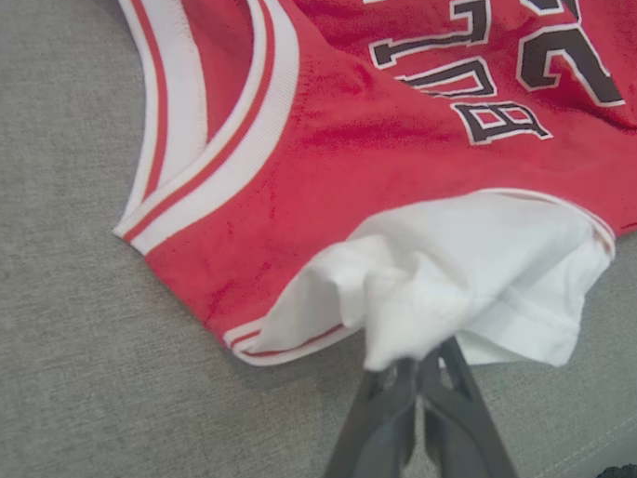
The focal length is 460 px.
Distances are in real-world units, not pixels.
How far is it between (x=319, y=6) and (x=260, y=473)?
0.621 feet

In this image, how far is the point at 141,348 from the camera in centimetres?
16.9

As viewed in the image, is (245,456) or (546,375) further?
(546,375)

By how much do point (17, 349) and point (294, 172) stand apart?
107 mm

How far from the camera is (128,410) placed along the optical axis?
162 millimetres

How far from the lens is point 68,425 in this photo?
0.157 m

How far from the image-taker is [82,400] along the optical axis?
0.526 feet

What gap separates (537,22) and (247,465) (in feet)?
0.762

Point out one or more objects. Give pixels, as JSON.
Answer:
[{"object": "white sleeve", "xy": [475, 276]}]

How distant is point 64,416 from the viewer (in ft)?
0.518

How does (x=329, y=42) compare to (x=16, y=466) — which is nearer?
(x=16, y=466)

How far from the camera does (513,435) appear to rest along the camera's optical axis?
18.9cm

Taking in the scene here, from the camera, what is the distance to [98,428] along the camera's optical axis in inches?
6.25

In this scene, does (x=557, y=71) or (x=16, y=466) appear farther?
(x=557, y=71)

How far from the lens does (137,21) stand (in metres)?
0.203

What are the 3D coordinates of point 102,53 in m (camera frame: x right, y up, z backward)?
(-0.083, 0.073, -0.208)

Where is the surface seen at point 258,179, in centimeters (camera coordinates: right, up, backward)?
(-2.2, 2.2, -18.6)

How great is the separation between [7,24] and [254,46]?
93 mm
